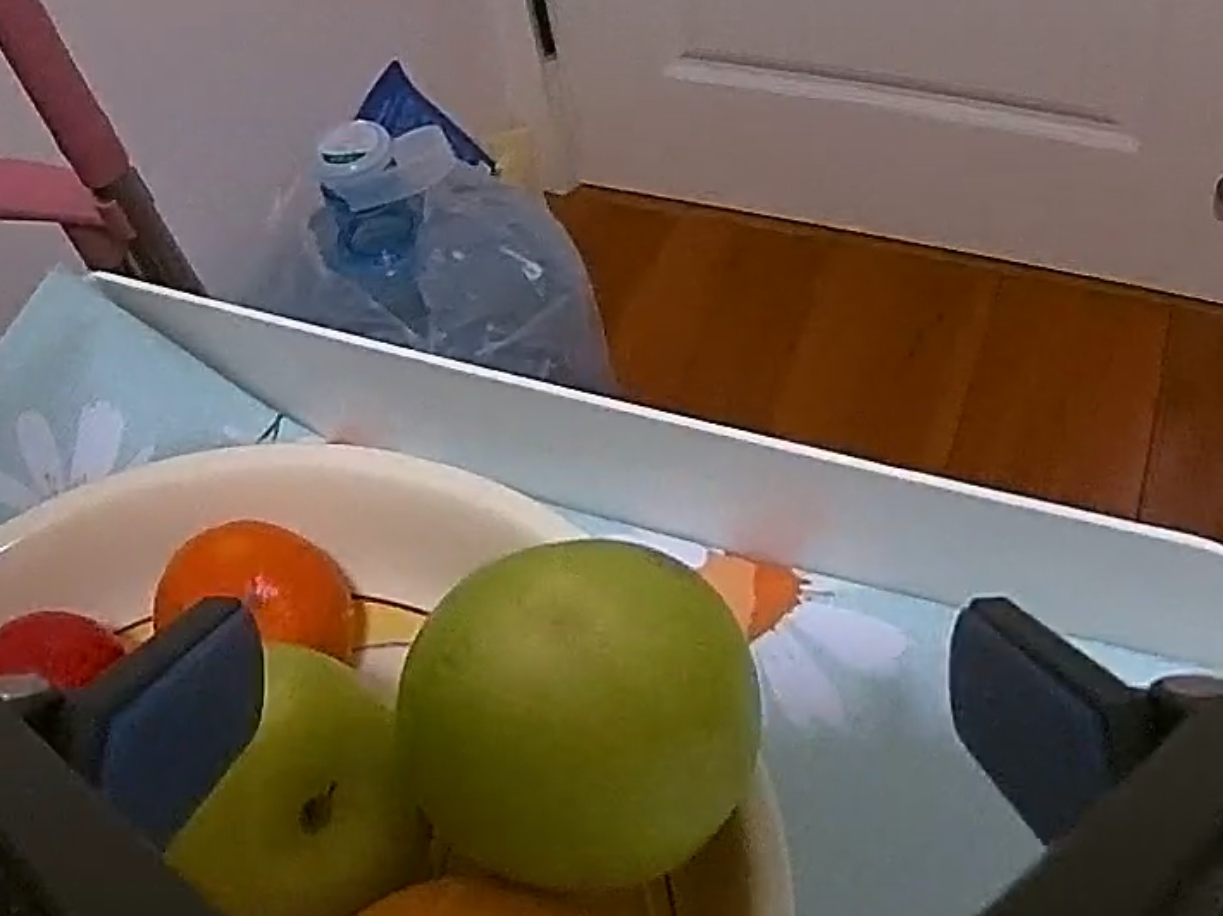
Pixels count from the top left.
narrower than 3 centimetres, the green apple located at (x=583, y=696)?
no
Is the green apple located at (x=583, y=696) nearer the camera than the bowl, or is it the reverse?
the green apple
